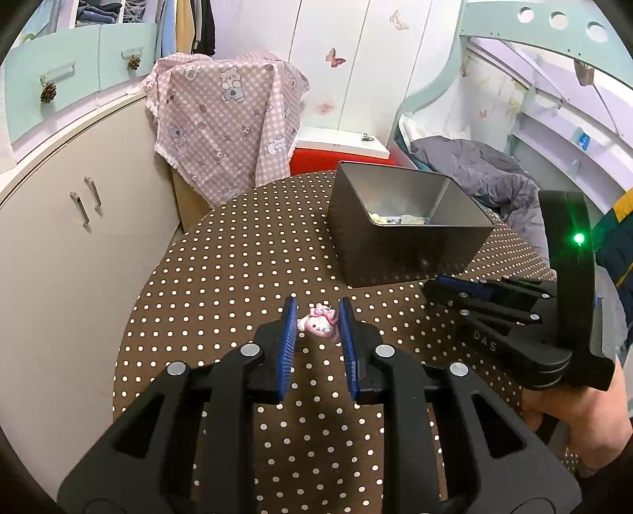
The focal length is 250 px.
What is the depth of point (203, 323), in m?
0.152
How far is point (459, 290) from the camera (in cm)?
17.9
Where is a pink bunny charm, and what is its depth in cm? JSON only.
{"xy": [321, 322], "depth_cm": 12.7}
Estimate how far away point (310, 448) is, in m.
0.103
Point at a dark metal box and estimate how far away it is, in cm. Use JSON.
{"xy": [374, 254], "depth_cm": 17.1}
